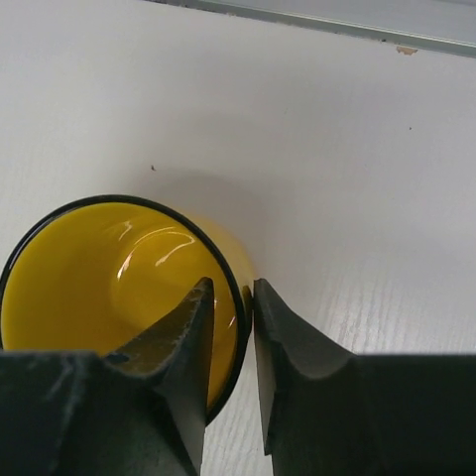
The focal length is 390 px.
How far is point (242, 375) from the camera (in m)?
0.206
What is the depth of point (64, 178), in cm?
21.8
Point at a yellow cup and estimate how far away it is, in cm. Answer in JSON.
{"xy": [107, 263], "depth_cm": 18.4}
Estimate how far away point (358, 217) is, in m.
0.197
